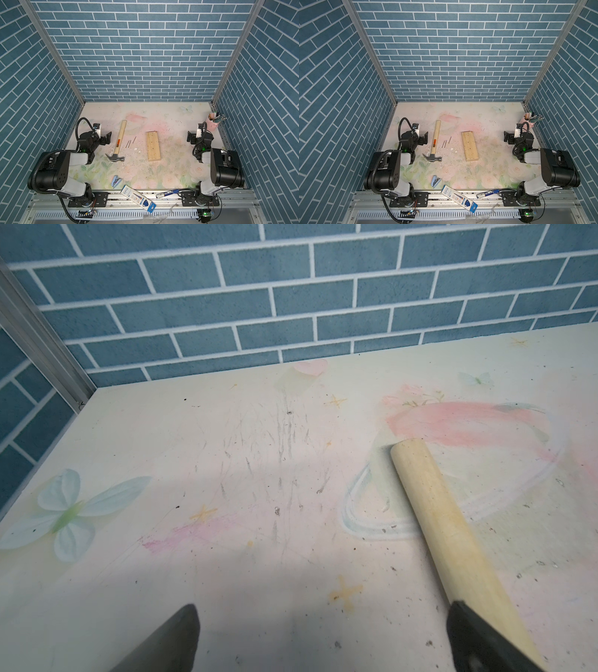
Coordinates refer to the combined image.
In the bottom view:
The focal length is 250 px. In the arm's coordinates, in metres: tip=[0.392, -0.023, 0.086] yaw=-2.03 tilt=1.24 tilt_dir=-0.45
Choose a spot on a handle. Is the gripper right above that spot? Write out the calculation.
Handle: at (438, 519)
Where the gripper would land: (326, 650)
Offset right in the picture ≈ 0.084 m
Offset up in the picture ≈ 0.071 m
Picture right, in the arm's axes = (cos(yaw), sin(yaw)) = (cos(-2.03), sin(-2.03)) = (-0.443, -0.896)
Picture up, in the arm's axes = (-sin(yaw), cos(yaw)) = (0.896, -0.443)
Move = offset right · picture right + offset up · picture up = 0.084 · (-0.443, -0.896) + 0.071 · (0.896, -0.443) = (0.026, -0.107) m
Goal = tip + move = (0.392, -0.023) + (0.026, -0.107) = (0.418, -0.130) m
Length of the move = √(0.026² + (-0.107)²) = 0.110 m
Lined up (within 0.02 m)? 0.110 ≥ 0.02, so no
